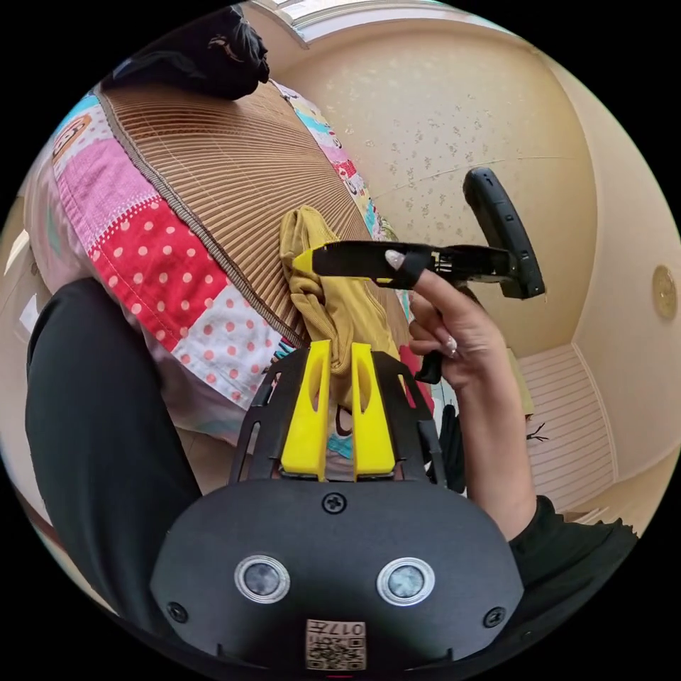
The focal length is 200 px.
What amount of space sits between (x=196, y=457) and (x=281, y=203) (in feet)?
2.91

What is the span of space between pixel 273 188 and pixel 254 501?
0.41 metres

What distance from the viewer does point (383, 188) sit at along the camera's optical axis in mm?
1317

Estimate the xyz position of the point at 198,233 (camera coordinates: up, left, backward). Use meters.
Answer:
(0.107, 0.136, -0.141)

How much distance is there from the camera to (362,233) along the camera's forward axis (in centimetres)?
77.9

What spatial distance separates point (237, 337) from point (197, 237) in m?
0.11

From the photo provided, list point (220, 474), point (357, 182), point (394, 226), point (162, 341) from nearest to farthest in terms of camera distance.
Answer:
1. point (162, 341)
2. point (220, 474)
3. point (357, 182)
4. point (394, 226)

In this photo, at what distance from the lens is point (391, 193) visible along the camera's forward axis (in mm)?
1339

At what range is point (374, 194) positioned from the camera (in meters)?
1.36

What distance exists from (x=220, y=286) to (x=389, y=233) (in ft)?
5.09

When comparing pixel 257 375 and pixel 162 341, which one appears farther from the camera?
pixel 257 375

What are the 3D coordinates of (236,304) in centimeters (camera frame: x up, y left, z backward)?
(4.4, 10.8, -18.3)

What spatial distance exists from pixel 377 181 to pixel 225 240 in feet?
5.58

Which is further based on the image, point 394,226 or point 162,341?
point 394,226

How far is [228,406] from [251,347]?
7.9cm

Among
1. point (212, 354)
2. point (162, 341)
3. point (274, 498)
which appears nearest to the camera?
point (274, 498)

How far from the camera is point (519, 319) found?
6.663 feet

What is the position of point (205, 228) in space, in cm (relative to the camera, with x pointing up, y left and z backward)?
(11.6, 13.4, -14.7)

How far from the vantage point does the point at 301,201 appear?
0.35 metres

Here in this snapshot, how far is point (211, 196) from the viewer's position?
15.6cm

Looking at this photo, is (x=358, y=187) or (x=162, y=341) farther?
(x=358, y=187)

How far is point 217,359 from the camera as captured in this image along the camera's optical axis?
166 mm

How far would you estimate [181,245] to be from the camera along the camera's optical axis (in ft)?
0.42
